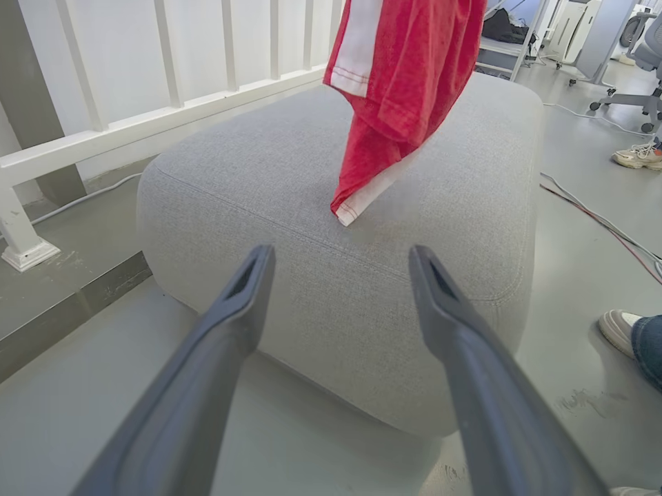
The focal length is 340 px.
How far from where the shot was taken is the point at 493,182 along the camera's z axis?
461 millimetres

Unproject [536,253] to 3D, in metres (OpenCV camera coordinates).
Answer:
(0.592, 0.016, 0.956)

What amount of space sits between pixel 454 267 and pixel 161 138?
39.11 inches

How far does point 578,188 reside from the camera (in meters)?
1.346

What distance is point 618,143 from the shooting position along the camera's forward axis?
6.245 ft

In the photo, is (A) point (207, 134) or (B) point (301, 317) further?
(A) point (207, 134)

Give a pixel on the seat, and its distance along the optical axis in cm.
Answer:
(276, 171), 43.3 cm

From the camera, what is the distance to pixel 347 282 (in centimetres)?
36.3

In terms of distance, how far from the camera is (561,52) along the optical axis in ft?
10.885

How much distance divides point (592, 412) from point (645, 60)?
8.047 feet

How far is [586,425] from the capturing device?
0.583 metres

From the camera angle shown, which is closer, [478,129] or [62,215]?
[478,129]

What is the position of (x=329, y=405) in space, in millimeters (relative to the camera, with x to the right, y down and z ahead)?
(-2, 260, 560)

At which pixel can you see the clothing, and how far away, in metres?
(406, 83), 0.256 metres

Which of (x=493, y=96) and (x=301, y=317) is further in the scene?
(x=493, y=96)

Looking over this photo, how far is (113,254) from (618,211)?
1.622 m

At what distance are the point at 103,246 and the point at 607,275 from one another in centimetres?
126.2

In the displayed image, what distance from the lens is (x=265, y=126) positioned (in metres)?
0.516

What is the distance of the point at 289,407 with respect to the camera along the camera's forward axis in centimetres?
55.0
